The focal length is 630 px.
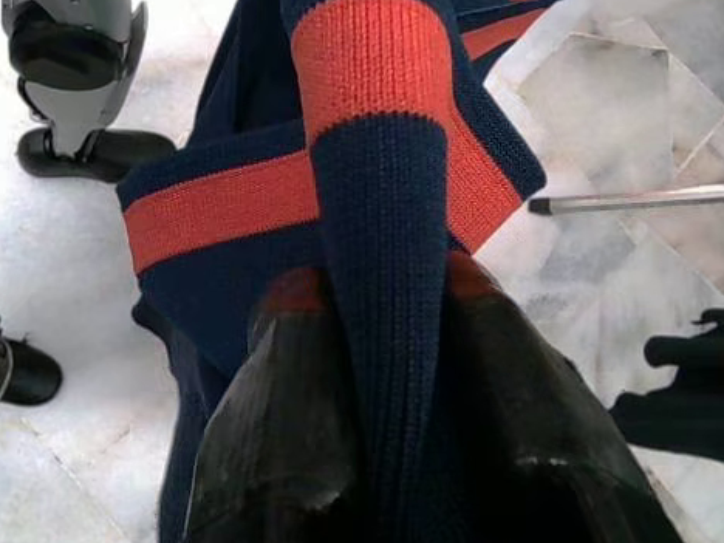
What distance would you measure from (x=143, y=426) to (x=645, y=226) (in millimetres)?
801

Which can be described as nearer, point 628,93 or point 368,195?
point 368,195

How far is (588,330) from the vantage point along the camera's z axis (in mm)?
949

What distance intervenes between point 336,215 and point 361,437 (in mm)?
25

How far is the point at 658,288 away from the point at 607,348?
13.6cm

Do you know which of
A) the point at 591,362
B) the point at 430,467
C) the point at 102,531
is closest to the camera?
the point at 430,467

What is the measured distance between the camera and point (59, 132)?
0.588 m

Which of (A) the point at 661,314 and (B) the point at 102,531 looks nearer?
(B) the point at 102,531

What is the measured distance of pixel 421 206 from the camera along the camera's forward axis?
0.070 metres

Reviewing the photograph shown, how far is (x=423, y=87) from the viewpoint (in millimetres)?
73

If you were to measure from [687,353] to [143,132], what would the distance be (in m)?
0.739

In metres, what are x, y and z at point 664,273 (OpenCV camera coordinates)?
(0.479, 0.002, 1.000)

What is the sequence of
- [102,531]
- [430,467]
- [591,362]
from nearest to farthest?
[430,467] → [102,531] → [591,362]

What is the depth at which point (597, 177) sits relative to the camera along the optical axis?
97.7 cm

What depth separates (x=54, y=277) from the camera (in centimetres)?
70.8

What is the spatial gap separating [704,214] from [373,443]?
112.8 cm

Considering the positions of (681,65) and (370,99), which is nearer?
(370,99)

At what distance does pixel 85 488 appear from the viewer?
2.287ft

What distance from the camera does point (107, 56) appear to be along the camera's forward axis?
0.421 m

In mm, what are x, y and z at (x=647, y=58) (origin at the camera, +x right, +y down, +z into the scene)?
(471, -353, 1033)

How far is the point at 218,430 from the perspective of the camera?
0.062m

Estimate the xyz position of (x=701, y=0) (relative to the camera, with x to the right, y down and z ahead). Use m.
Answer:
(0.588, -0.470, 1.087)
